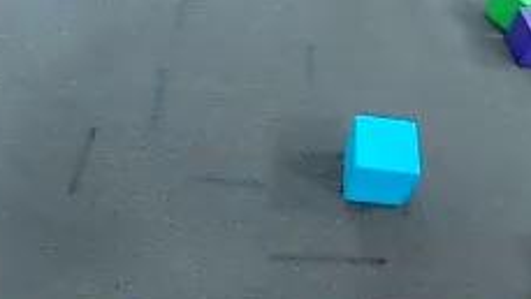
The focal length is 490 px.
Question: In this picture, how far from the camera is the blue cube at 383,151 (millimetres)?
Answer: About 222 millimetres.

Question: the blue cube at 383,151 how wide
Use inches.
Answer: About 1.4 inches.

